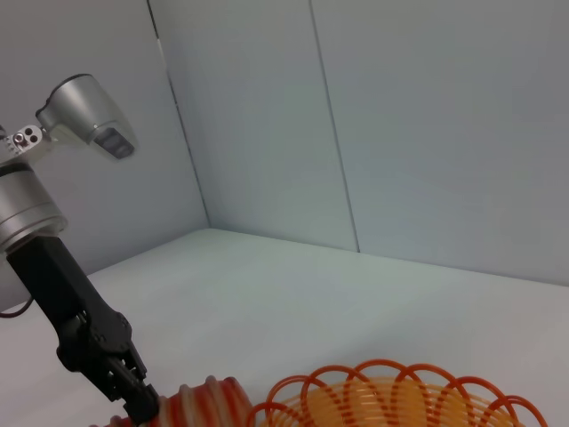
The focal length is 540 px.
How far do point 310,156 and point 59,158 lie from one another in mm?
423

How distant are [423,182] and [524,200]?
113 mm

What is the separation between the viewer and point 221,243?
2.973ft

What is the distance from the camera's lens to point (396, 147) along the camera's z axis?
0.601 metres

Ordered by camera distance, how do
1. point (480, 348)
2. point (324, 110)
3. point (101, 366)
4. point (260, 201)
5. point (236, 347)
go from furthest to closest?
point (260, 201), point (324, 110), point (236, 347), point (480, 348), point (101, 366)

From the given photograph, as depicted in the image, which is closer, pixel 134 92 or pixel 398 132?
pixel 398 132

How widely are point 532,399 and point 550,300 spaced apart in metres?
0.144

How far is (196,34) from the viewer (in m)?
0.853

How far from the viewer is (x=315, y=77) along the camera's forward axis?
668 mm

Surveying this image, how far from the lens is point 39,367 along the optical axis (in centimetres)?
59.4

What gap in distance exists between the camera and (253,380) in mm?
466

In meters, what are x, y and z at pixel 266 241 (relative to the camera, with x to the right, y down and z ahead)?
(-0.039, 0.043, 0.852)

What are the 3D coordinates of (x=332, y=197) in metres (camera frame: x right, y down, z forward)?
(0.056, -0.024, 0.718)

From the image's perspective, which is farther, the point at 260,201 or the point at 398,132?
the point at 260,201

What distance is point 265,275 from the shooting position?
705 mm

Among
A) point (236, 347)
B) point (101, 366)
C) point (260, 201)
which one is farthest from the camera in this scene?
point (260, 201)

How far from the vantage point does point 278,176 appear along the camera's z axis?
0.801m

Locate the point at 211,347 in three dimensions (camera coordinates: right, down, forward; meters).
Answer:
(-0.080, 0.133, 0.543)

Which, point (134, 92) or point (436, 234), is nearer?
point (436, 234)

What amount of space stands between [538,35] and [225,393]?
37.1cm

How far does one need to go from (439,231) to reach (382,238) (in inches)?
3.57

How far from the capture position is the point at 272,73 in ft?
2.400

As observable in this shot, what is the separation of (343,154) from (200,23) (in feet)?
1.114
